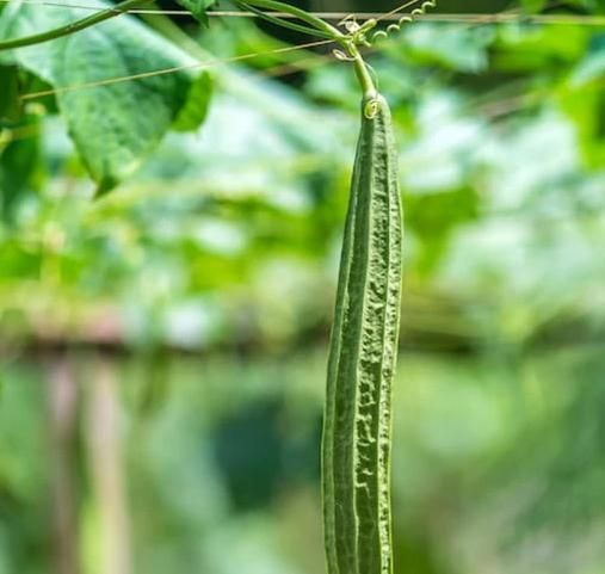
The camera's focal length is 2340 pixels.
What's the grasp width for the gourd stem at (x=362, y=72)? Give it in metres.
roughly 0.008 m
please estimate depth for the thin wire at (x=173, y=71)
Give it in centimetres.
Its depth is about 159.6 cm.
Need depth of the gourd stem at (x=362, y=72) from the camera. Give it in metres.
That's 1.406 m.
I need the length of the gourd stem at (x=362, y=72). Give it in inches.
That's around 1.4 in.
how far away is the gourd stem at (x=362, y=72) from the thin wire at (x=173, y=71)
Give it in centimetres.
Close to 22.8 cm.
